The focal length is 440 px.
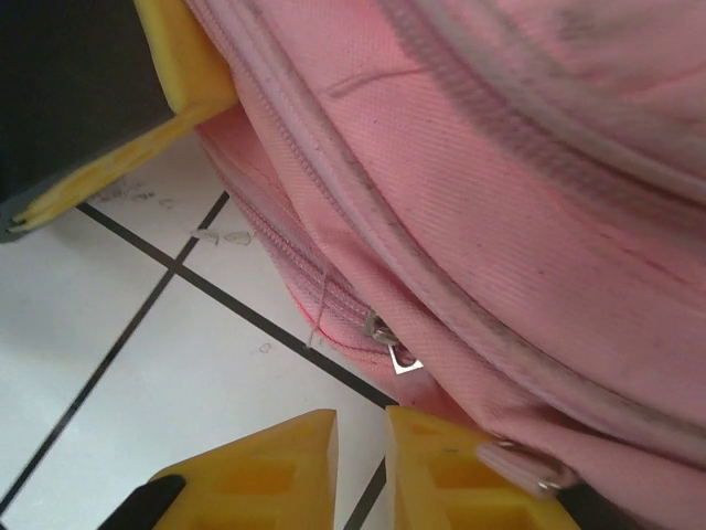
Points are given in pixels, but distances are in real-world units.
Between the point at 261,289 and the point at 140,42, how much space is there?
0.271 feet

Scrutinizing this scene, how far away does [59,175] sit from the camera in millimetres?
76

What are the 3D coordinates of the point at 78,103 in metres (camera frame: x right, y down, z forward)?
(-0.051, -0.031, 0.080)

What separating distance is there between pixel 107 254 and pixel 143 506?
0.442 ft

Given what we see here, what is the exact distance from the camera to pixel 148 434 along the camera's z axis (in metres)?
0.141

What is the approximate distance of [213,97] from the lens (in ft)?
0.341

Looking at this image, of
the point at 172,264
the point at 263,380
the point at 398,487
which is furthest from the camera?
the point at 172,264

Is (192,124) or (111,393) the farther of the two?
(111,393)

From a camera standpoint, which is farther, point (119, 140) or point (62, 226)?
point (62, 226)

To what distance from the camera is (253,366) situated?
0.142 m

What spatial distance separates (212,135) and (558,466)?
4.62 inches

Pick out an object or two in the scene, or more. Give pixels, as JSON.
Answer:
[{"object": "student bag", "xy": [496, 166]}]

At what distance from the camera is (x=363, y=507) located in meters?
0.123

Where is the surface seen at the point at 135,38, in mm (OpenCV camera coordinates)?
(-45, -47, 88)

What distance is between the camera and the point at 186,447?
137 millimetres

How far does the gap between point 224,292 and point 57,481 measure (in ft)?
0.267

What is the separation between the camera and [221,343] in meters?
0.147

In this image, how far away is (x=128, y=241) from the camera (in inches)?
6.61
